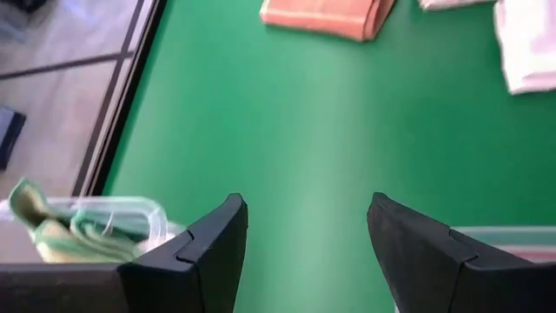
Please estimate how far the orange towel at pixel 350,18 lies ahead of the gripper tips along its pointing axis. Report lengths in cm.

35.1 cm

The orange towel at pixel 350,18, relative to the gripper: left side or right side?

right

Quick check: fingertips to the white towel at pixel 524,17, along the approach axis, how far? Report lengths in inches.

10.1 in

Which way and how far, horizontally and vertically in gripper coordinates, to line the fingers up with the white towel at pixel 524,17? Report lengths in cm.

right by 26.5 cm / up by 9.9 cm

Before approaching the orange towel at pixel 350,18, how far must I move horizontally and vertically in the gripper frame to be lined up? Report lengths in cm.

right by 8.9 cm / up by 10.9 cm

